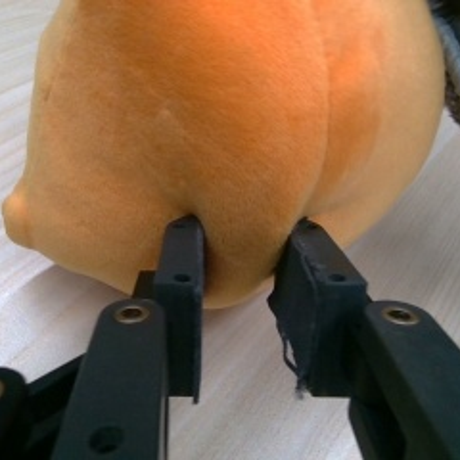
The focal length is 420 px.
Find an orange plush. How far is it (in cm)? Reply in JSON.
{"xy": [240, 112], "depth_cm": 9.5}
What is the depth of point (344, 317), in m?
0.075
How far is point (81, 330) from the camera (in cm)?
14.5
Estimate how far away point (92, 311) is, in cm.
15.0
